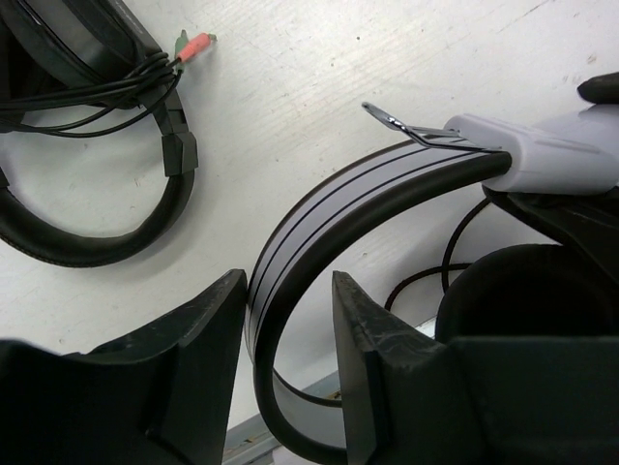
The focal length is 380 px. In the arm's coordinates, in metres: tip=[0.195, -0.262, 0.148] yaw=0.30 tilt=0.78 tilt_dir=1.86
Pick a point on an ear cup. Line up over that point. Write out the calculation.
Ear cup: at (523, 290)
Spot straight below the gripper: (288, 278)
Gap right in the picture ~ 0.122 m
Gap up in the picture ~ -0.016 m
Picture right, in the arm's axes = (cos(yaw), sin(yaw)) = (cos(0.30), sin(0.30)) = (0.955, 0.296)
Picture up, in the arm's axes = (-sin(yaw), cos(yaw)) = (-0.296, 0.955)
Move = gap right * picture right + gap up * picture up = 0.122 * (0.955, 0.296) + (-0.016) * (-0.296, 0.955) = (0.121, 0.021) m
Target = tip + move = (0.195, -0.262) + (0.121, 0.021) = (0.316, -0.241) m
Distance to move = sqrt(0.121**2 + 0.021**2) = 0.123 m
Lined up before moving (within 0.02 m)? 0.123 >= 0.02, so no
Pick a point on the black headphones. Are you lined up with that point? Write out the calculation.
Black headphones: at (80, 50)
Spot straight below the gripper: (288, 278)
Gap right in the picture ~ -0.111 m
Gap up in the picture ~ 0.109 m
Picture right, in the arm's axes = (cos(yaw), sin(yaw)) = (cos(0.30), sin(0.30)) = (0.955, 0.296)
Picture up, in the arm's axes = (-sin(yaw), cos(yaw)) = (-0.296, 0.955)
Move = gap right * picture right + gap up * picture up = -0.111 * (0.955, 0.296) + 0.109 * (-0.296, 0.955) = (-0.138, 0.071) m
Target = tip + move = (0.195, -0.262) + (-0.138, 0.071) = (0.057, -0.191) m
Distance to move = sqrt((-0.138)**2 + 0.071**2) = 0.155 m
Lined up (within 0.02 m)? 0.155 >= 0.02, so no
